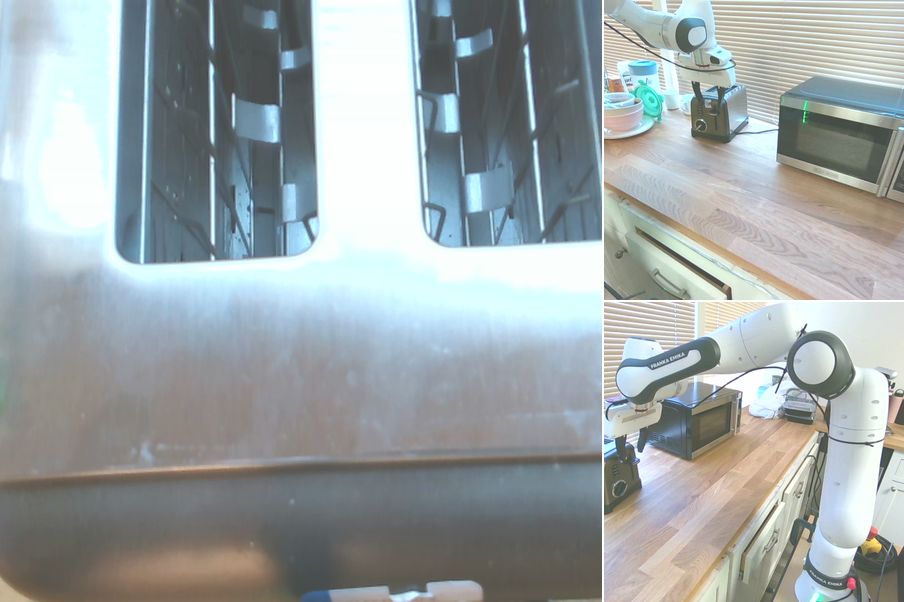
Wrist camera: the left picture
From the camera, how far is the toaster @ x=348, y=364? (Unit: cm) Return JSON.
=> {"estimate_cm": 11.8}
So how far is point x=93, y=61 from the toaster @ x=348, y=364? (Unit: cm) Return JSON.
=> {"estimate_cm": 7.0}
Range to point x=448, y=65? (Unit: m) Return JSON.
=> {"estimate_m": 0.215}
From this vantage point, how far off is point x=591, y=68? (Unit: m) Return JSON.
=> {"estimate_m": 0.136}
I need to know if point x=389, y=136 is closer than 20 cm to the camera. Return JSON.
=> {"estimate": true}
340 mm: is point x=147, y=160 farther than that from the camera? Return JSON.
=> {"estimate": false}
